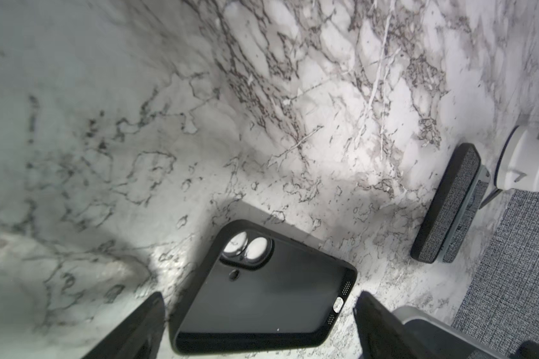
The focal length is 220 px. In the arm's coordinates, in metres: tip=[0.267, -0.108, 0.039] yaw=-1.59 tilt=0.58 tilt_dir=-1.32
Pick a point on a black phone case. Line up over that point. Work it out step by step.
Black phone case: at (295, 286)
Going straight down, the gripper lands at: (222, 260)
Gap right in the picture ≈ 0.057 m
Gap up in the picture ≈ -0.043 m
Picture right, in the arm's axes = (cos(yaw), sin(yaw)) = (cos(-1.59), sin(-1.59)) = (-0.019, -1.000)
Picture up, in the arm's axes = (-sin(yaw), cos(yaw)) = (1.000, -0.019)
Move = gap right * picture right + gap up * picture up = 0.057 * (-0.019, -1.000) + (-0.043) * (1.000, -0.019) = (-0.044, -0.056) m
Goal = tip + move = (0.267, -0.108) + (-0.044, -0.056) = (0.223, -0.164) m
Length of the move = sqrt((-0.044)^2 + (-0.056)^2) = 0.071 m
Lined up before moving (within 0.02 m)? 0.071 >= 0.02, so no
